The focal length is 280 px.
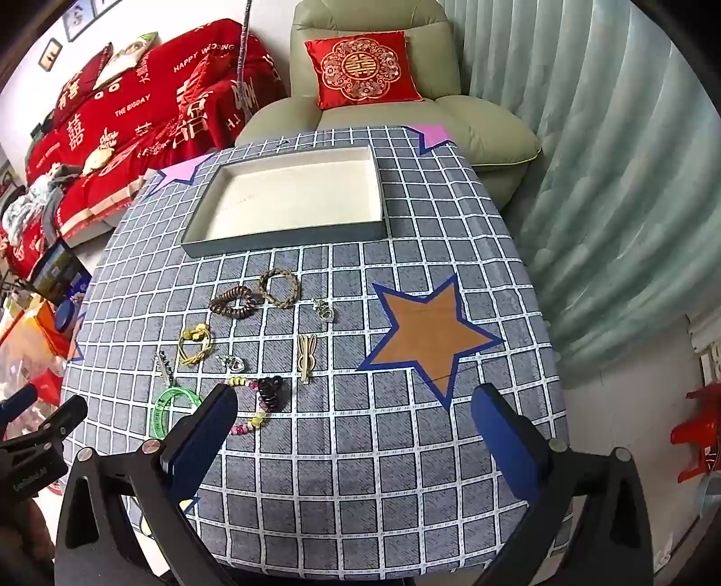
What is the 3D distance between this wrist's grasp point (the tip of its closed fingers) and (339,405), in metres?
0.141

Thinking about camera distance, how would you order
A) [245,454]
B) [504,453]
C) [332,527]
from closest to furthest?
[504,453], [332,527], [245,454]

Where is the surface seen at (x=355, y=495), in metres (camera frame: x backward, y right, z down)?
(-0.214, 0.002, 0.173)

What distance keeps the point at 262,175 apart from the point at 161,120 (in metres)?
1.354

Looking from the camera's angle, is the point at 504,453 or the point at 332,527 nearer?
the point at 504,453

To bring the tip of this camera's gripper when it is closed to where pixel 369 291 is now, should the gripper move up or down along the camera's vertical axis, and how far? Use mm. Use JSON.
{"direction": "up", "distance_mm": 55}

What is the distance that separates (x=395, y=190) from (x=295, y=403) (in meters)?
0.337

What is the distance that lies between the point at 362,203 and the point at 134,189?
1167 mm

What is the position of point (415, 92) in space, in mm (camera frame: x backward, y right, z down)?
(-822, 242, -842)

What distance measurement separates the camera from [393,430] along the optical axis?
24.3 centimetres

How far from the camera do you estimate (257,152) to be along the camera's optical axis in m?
0.503

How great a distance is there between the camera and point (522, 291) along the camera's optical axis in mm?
304

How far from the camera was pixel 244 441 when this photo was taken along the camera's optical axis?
0.241m

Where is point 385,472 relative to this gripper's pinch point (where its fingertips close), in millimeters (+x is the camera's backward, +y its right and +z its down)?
(-95, 29, 116)

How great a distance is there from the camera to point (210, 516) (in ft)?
0.653

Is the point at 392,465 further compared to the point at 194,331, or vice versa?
the point at 194,331

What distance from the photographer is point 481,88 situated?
856 millimetres

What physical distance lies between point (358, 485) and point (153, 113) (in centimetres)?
187.0

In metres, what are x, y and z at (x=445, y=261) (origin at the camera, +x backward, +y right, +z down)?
(-0.335, 0.117, -0.059)

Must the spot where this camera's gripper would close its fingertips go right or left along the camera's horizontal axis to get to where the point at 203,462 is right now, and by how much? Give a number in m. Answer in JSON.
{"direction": "left", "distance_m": 0.054}

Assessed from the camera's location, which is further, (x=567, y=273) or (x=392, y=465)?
(x=567, y=273)

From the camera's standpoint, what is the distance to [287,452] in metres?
0.236

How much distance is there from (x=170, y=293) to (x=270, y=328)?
7.02 inches

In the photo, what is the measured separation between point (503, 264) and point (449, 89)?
1092 mm

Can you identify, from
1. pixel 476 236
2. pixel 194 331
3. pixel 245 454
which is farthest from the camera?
pixel 476 236

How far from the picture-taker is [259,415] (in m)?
0.247

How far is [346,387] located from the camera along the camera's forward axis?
26.5 cm
